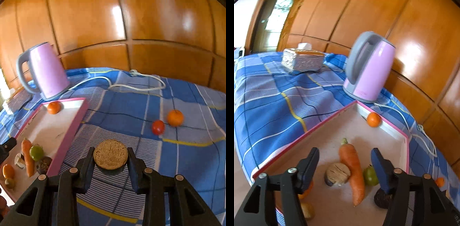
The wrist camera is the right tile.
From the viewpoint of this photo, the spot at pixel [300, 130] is 17.3 cm away.
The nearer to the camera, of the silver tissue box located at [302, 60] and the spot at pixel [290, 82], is the spot at pixel [290, 82].
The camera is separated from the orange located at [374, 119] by 26.7 cm.
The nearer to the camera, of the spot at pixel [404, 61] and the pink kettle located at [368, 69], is the pink kettle located at [368, 69].
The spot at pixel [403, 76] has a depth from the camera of 46.0 cm.
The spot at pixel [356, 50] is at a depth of 26.0 cm.
